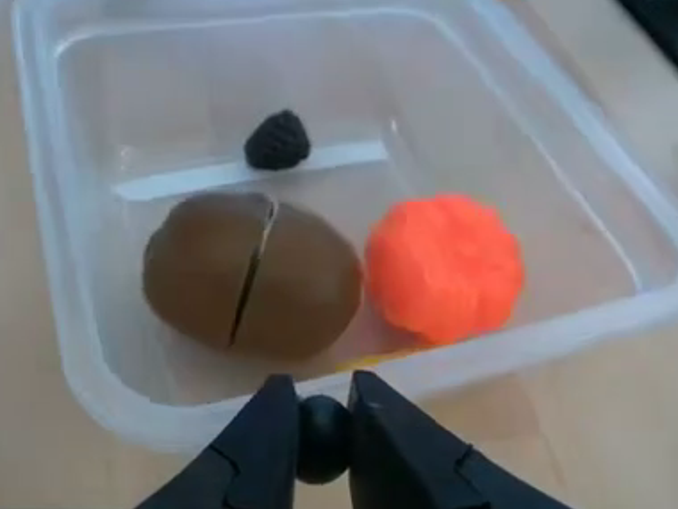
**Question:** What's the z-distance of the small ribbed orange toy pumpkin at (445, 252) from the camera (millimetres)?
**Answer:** Maybe 180 millimetres.

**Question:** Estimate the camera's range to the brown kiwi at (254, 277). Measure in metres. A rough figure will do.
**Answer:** Roughly 0.16 metres from the viewpoint.

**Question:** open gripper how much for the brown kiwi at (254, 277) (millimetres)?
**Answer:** Roughly 64 millimetres.

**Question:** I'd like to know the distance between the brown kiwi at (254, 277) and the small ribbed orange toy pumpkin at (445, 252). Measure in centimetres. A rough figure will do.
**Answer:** ~6 centimetres

